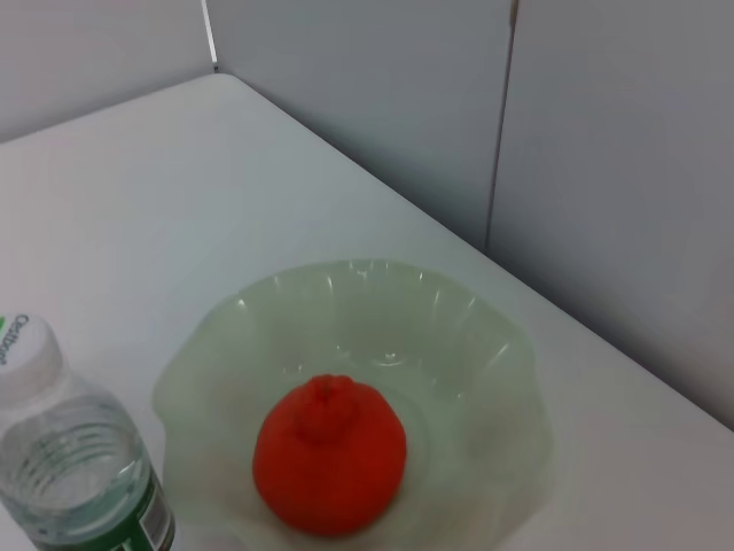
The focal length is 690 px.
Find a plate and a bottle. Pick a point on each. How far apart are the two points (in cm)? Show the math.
Plate: at (482, 344), depth ≈ 43.3 cm
Bottle: at (69, 459), depth ≈ 28.3 cm
Gap across the image ≈ 19.3 cm
Depth gap = 43.3 - 28.3 = 15.0 cm
Straight-line distance = sqrt(gap across the image^2 + depth gap^2) = sqrt(19.3^2 + 15.0^2) = 24.4 cm
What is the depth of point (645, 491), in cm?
39.6
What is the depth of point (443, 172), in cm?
57.2
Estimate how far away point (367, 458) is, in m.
0.35
